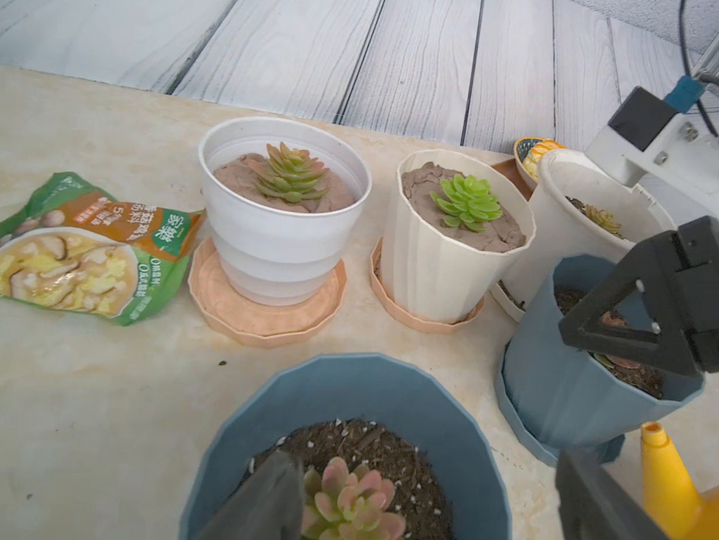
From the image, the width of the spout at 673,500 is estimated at 34 mm.
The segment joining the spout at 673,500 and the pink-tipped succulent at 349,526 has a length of 238 mm.
